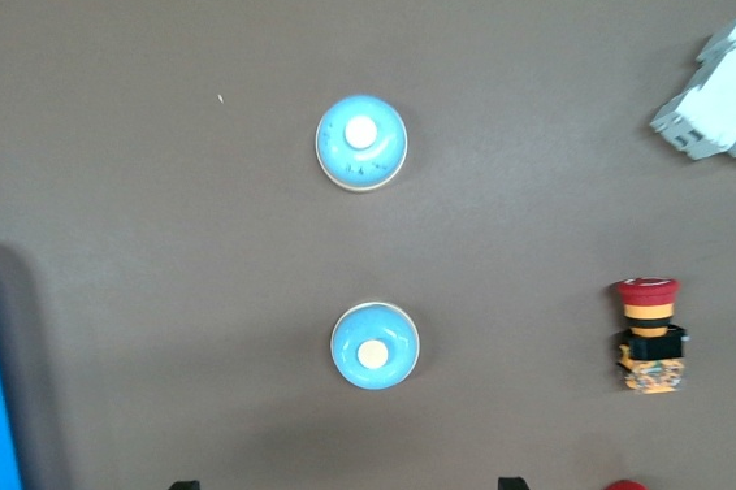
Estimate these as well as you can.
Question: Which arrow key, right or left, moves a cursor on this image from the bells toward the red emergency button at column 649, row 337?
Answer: Right.

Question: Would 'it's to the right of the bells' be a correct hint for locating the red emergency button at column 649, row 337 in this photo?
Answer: Yes.

